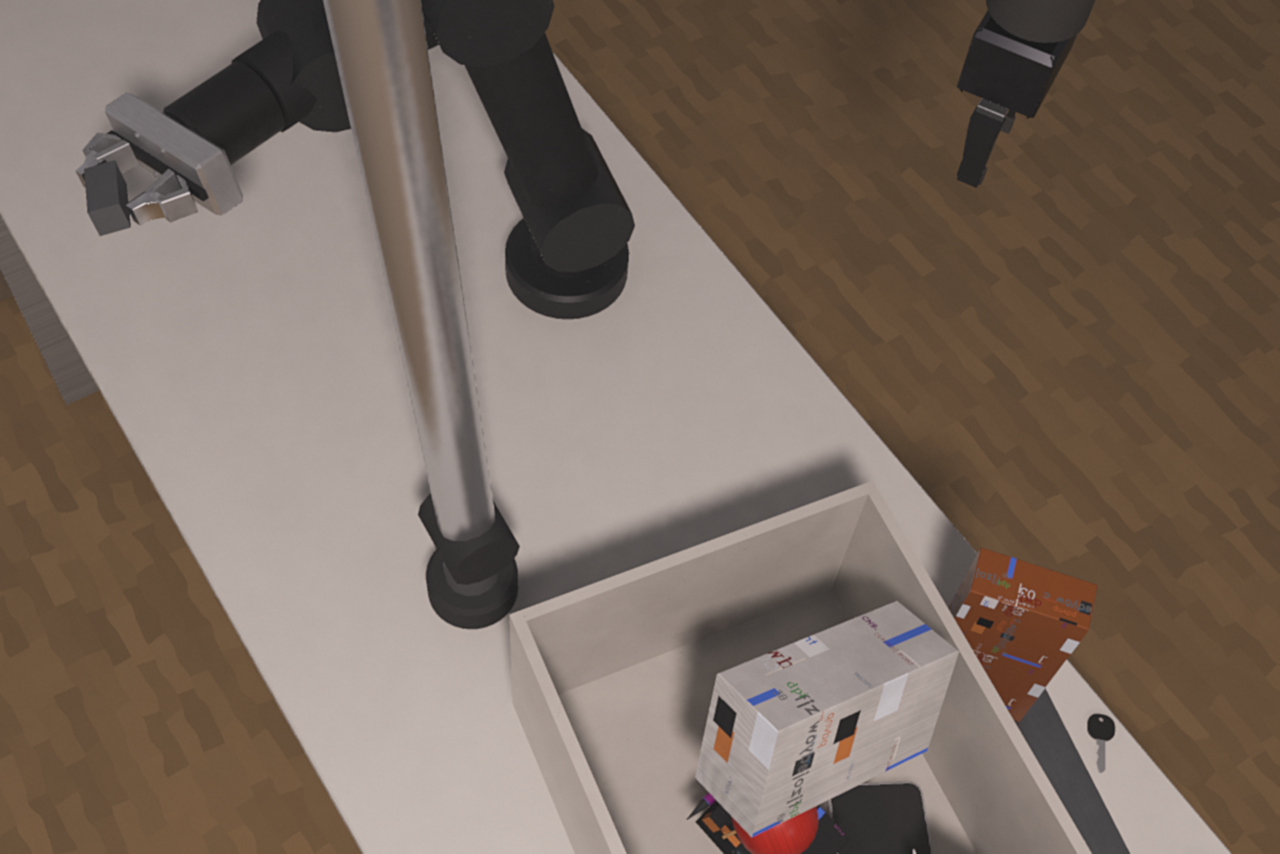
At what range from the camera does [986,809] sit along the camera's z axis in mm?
1147

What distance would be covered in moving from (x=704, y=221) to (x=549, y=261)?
110.5cm

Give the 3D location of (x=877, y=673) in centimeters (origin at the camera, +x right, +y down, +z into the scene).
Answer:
(15.9, 16.5, 101.7)

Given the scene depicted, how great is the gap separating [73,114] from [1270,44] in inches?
83.43

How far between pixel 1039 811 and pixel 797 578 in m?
0.282

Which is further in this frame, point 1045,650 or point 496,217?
point 496,217

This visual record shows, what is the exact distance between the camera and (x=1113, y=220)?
2.491 m

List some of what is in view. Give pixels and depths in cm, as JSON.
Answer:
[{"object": "box", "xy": [1021, 623], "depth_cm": 112.1}]

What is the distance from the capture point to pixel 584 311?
4.701 ft

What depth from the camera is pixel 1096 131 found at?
2595 millimetres

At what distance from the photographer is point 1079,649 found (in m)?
2.079

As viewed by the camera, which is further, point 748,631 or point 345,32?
point 748,631

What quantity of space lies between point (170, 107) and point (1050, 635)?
780 millimetres

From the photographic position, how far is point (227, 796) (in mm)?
1901

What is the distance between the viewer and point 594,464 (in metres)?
1.361

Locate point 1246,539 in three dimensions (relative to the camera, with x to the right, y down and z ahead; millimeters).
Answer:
(874, 162, 2187)

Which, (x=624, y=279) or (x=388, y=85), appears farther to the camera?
(x=624, y=279)

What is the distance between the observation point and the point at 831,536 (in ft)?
3.957
